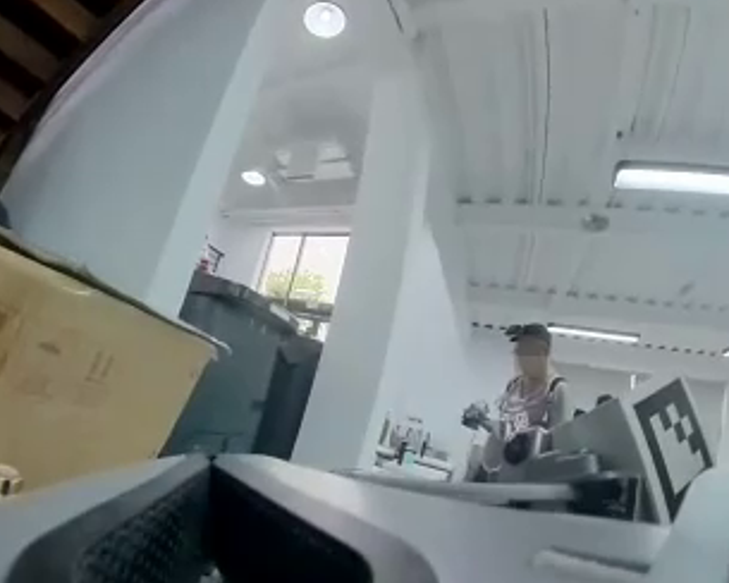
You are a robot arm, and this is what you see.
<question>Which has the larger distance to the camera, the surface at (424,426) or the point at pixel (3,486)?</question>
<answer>The surface at (424,426).</answer>
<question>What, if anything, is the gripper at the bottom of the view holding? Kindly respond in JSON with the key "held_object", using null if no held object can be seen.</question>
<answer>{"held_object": null}</answer>
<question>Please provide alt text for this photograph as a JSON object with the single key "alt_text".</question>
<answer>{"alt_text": "A tilted, low-angle view of a white-walled indoor space with a person in a dark cap, a cardboard box and a black-and-white patterned marker."}</answer>
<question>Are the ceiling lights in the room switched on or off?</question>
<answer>The ceiling lights are switched on.</answer>
